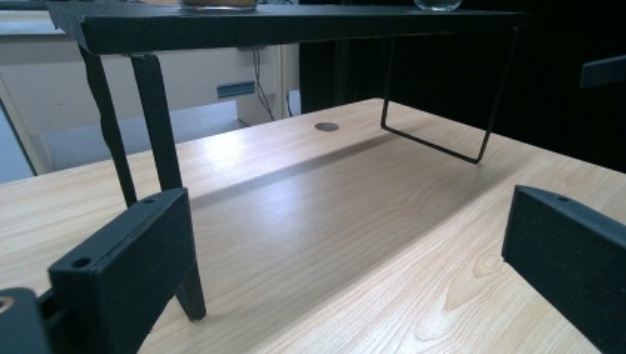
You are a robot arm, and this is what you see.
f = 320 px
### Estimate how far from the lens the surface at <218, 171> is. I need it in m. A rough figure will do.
about 0.5 m

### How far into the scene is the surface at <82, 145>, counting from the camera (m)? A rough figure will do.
about 2.2 m

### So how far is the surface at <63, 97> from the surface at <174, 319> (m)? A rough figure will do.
about 1.6 m

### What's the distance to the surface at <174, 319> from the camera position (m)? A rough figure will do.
about 0.3 m

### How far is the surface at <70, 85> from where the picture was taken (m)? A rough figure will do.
about 1.4 m

